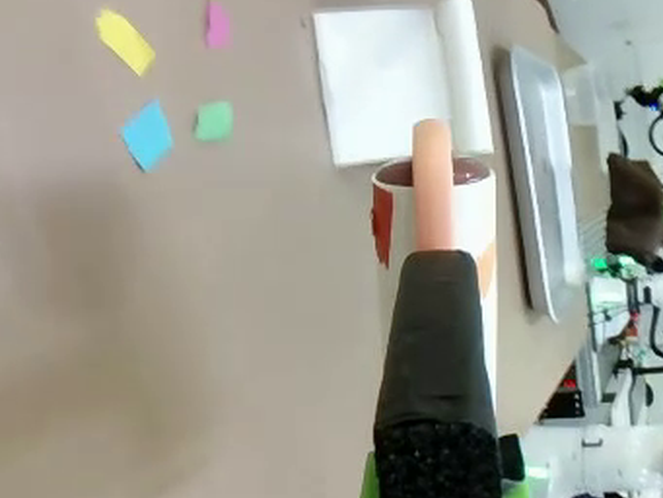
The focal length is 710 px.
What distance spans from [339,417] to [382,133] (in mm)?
187

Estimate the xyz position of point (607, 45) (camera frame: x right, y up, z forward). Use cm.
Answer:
(159.2, 119.7, 377.8)

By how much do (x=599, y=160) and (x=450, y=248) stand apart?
104.09 inches

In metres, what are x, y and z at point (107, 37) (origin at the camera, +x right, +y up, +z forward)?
(-0.100, 0.093, 0.294)

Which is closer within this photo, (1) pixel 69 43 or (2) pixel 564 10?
(1) pixel 69 43

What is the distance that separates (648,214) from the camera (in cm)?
99.0

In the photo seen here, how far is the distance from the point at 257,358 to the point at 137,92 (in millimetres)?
151

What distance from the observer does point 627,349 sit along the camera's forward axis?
2653 millimetres

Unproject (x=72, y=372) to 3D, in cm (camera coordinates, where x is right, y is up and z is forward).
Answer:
(-10.2, -4.8, 26.3)

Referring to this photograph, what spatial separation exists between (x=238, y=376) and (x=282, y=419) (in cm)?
4.6

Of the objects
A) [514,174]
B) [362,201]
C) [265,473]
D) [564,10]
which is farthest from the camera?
[564,10]

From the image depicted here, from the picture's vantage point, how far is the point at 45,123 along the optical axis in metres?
0.262

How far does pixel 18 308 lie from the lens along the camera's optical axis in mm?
244

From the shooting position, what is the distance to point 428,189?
0.596ft

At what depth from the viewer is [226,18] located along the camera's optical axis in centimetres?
37.2

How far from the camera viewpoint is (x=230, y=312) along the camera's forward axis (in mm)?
355

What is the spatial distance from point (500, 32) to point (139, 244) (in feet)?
2.345

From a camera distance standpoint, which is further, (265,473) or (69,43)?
(265,473)

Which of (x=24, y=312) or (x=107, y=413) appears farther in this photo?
(x=107, y=413)

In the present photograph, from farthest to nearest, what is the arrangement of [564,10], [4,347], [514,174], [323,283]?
[564,10] → [514,174] → [323,283] → [4,347]

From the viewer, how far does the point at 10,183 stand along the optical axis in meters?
0.245

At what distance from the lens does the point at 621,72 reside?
3.762 metres

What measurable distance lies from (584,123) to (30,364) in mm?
2367
